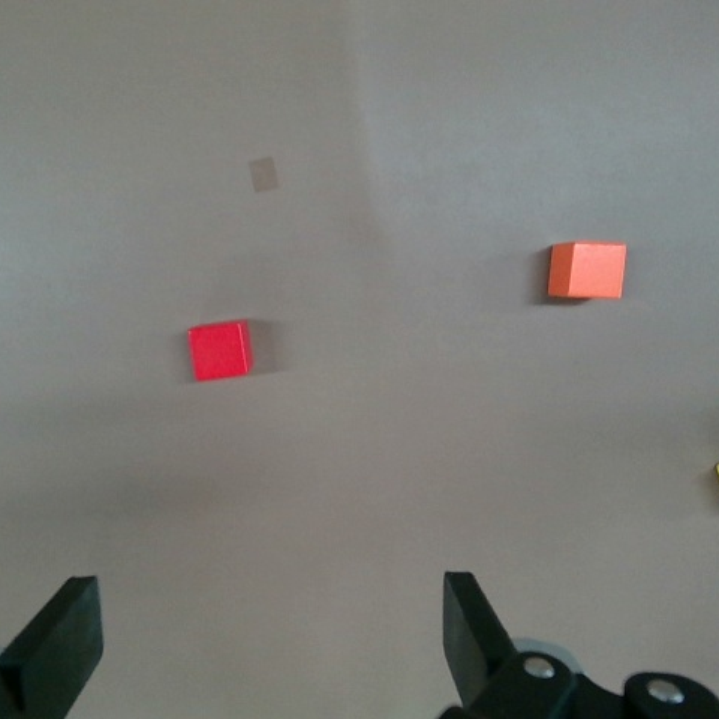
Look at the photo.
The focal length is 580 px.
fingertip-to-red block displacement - 7.4 cm to the left; 4.2 cm up; 37.5 cm forward
